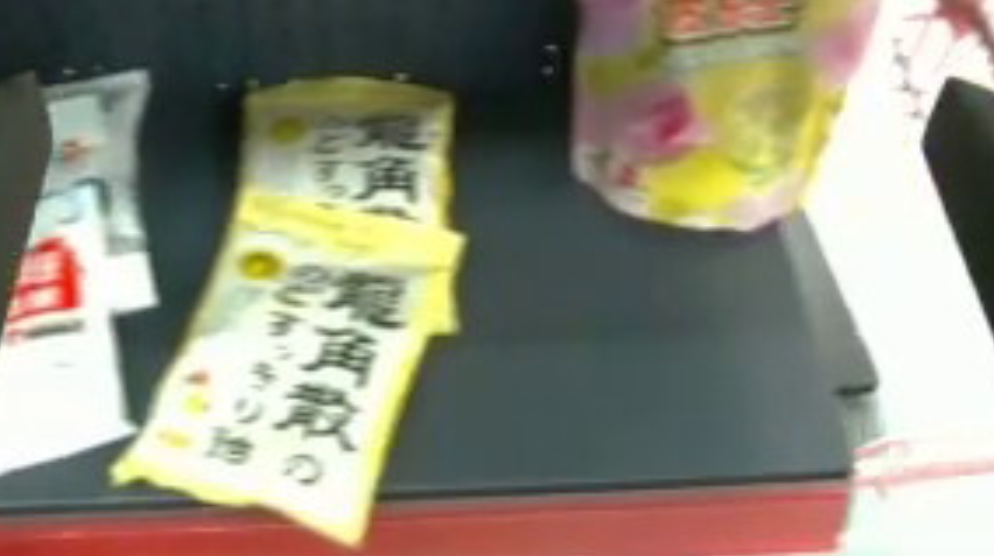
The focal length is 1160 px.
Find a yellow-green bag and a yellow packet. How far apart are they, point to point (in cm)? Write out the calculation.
Yellow-green bag: at (722, 68), depth ≈ 63.8 cm
Yellow packet: at (334, 312), depth ≈ 63.0 cm
Offset in the image plane ≈ 25.3 cm
Depth offset = 63.8 − 63.0 = 0.8 cm
Total distance = √(offset in the image plane² + depth offset²) = √(25.3² + 0.8²) = 25.3 cm
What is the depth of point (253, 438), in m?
0.584
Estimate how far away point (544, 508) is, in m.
0.594
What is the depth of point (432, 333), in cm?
64.5
